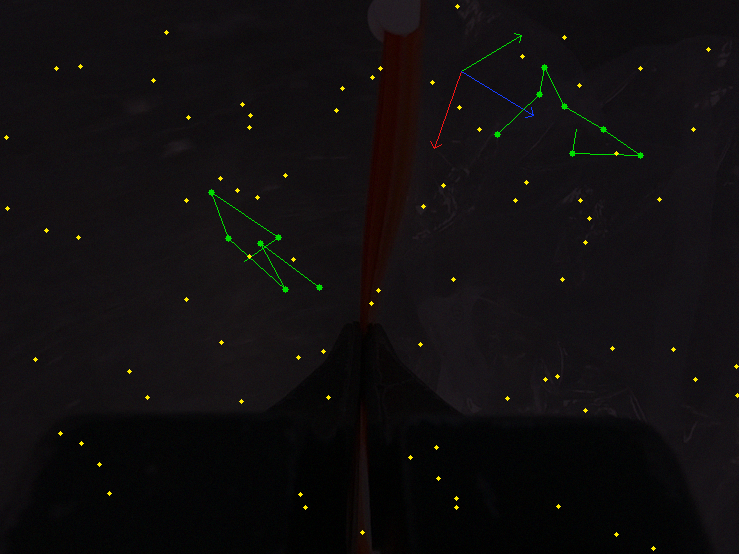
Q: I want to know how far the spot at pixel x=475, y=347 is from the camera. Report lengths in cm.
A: 23.7 cm
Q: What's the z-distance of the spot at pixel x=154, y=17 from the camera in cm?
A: 19.6 cm
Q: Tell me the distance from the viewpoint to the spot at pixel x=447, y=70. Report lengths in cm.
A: 20.2 cm
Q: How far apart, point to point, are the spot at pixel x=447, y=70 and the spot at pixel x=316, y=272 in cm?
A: 11.2 cm
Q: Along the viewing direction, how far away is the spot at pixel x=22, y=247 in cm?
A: 22.4 cm
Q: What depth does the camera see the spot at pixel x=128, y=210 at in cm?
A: 21.9 cm
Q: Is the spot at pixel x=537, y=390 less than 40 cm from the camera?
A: Yes
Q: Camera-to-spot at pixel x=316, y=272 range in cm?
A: 22.7 cm
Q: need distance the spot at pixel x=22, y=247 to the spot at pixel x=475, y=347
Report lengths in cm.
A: 23.6 cm
